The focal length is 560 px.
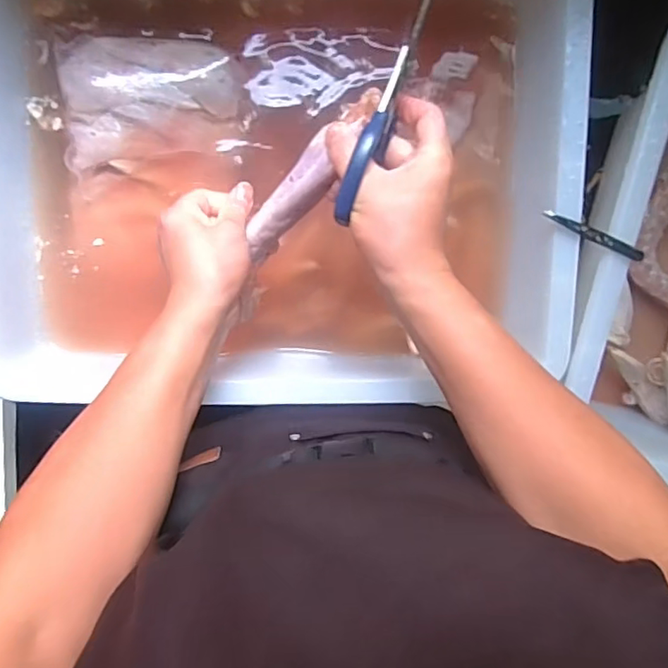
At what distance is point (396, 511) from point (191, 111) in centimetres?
39.3

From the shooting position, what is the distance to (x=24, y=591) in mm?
293

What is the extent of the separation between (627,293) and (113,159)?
50.6cm

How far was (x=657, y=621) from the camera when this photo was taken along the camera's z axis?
7.60 inches

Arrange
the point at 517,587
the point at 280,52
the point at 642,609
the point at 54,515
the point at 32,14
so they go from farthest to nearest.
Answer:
the point at 280,52, the point at 32,14, the point at 54,515, the point at 517,587, the point at 642,609

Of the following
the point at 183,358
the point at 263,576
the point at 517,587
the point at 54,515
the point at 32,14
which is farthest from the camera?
the point at 32,14

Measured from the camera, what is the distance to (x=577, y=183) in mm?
447

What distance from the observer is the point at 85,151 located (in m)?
0.482

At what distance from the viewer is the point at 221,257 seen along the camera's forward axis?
0.419m

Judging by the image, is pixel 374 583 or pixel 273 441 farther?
pixel 273 441

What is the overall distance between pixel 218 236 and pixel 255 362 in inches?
5.89

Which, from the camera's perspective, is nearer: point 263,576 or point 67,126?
point 263,576

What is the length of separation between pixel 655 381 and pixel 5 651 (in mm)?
566

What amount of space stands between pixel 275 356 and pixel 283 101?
0.233 m

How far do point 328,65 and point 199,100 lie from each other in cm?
11.8

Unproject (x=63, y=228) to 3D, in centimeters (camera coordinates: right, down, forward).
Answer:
(-24.2, -9.3, 49.8)

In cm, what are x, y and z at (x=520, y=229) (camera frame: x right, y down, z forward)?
(17.1, -9.5, 51.2)

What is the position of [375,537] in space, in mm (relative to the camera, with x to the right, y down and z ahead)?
(20, 97, 261)

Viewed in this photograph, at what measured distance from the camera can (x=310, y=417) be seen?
1.472ft

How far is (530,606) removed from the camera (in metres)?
0.209

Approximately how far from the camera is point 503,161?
0.513 m

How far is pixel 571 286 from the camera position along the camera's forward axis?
1.496ft

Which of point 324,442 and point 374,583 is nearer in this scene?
point 374,583
